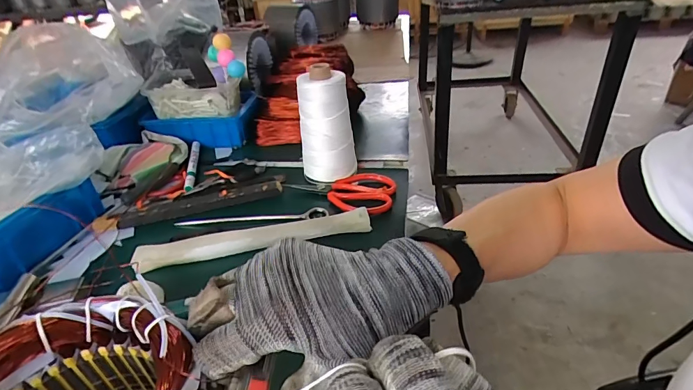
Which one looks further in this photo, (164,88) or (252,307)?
(164,88)

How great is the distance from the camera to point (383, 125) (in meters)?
0.80

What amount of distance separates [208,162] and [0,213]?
310 millimetres

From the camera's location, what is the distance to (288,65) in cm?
85.9

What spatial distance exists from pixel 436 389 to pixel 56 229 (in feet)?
1.88

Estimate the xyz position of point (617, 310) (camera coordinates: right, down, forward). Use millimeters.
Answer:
(818, 349, 1202)

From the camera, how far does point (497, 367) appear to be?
1.09 meters

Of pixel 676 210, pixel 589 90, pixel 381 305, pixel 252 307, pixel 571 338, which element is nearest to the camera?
pixel 252 307

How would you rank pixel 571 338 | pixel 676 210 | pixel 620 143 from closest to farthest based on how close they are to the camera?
pixel 676 210 → pixel 571 338 → pixel 620 143

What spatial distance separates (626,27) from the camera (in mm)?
1191

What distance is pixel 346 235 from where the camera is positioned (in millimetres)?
516

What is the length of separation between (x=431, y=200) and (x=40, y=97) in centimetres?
140.7

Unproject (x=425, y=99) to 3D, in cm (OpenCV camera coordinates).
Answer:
(44.3, -53.2, 222.5)

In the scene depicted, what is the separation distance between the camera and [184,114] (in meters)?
0.72

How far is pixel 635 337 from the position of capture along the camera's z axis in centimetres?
110.5

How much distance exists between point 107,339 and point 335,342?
141 millimetres

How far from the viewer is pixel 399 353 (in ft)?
0.49

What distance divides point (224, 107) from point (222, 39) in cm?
11.8

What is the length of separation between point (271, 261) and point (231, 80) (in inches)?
21.81

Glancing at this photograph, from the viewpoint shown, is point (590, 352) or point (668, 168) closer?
point (668, 168)

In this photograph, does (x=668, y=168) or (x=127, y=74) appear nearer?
(x=668, y=168)

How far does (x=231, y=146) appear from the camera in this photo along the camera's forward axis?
734 mm

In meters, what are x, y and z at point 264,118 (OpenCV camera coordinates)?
(-0.152, -0.143, 0.740)
